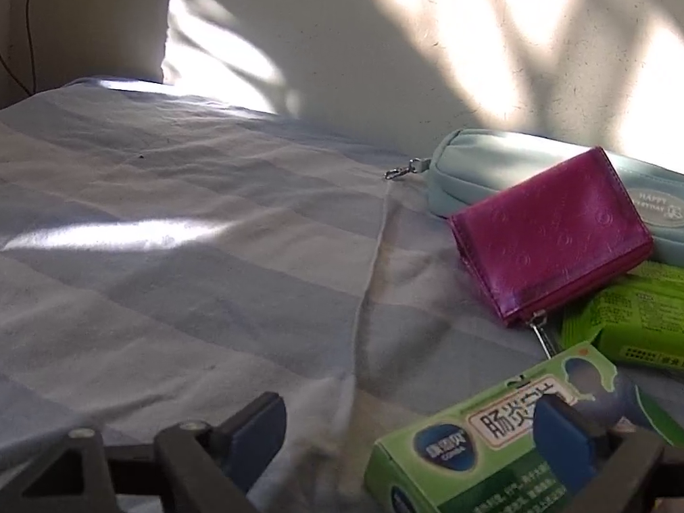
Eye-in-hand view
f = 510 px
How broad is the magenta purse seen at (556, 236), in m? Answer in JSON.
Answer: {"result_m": 0.069}
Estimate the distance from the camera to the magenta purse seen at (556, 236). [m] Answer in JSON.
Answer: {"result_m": 0.262}
